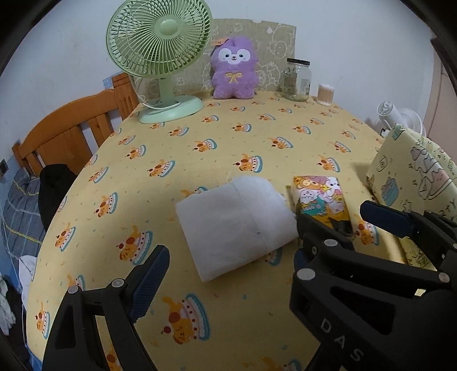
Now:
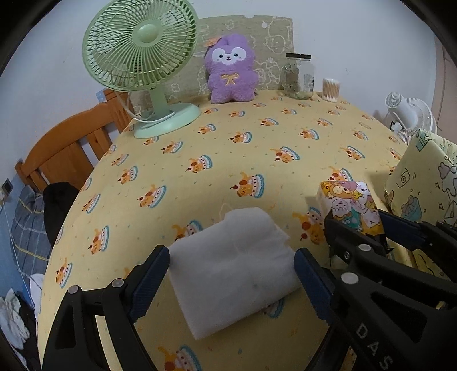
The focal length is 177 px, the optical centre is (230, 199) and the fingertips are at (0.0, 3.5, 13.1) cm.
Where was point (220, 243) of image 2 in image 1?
[228, 196]
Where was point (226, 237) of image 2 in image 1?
[234, 192]
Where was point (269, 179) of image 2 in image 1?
[266, 160]
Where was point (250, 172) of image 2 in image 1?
[250, 154]
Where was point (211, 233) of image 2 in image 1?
[220, 189]
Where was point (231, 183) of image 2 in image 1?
[234, 161]
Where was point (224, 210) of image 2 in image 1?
[230, 176]
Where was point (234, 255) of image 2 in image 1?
[240, 206]
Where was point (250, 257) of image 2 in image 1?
[254, 209]
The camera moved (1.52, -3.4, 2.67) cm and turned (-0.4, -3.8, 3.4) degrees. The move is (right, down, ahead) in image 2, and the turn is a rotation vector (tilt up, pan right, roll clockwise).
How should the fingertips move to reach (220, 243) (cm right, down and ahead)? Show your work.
In image 1: (228, 196)
Lens distortion: small
Corrected for the turn = (228, 196) rotated by (0.4, 3.8, -3.4) degrees = (240, 195)
Disparity in y = 195 − 243 = -48 px
Pixels from centre = 195 − 199 = -4 px
Depth = (focal length × move down − pixels from centre × move ahead) / disparity = (177 × (-3.4) − (-4) × 2.67) / (-48) = (-601.8 − (-10.68)) / (-48) = -591.12 / (-48) = 12.3 cm
Right of the camera = (x − centre x) × depth / focal length = (220 − 230) × 12.3 / 177 = -0.7 cm
Down from the camera = (y − centre y) × depth / focal length = (243 − 199) × 12.3 / 177 = 3.1 cm
From the fingertips = (right, down, depth) − fingertips = (-0.7, 3.1, 12.3) − (0.0, 3.5, 13.1) = (-0.7, -0.4, -0.8) cm
If I closed now, would that point be between the fingertips? yes
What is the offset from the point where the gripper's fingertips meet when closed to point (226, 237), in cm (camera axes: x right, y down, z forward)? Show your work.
In image 1: (234, 192)
Lens distortion: small
Corrected for the turn = (234, 192) rotated by (0.4, 3.8, -3.4) degrees = (245, 190)
Disparity in y = 190 − 237 = -47 px
Pixels from centre = 190 − 199 = -9 px
Depth = (focal length × move down − pixels from centre × move ahead) / disparity = (177 × (-3.4) − (-9) × 2.67) / (-47) = (-601.8 − (-24.03)) / (-47) = -577.77 / (-47) = 12.3 cm
Right of the camera = (x − centre x) × depth / focal length = (226 − 230) × 12.3 / 177 = -0.3 cm
Down from the camera = (y − centre y) × depth / focal length = (237 − 199) × 12.3 / 177 = 2.6 cm
From the fingertips = (right, down, depth) − fingertips = (-0.3, 2.6, 12.3) − (0.0, 3.5, 13.1) = (-0.3, -0.9, -0.8) cm
If I closed now, would that point be between the fingertips? yes
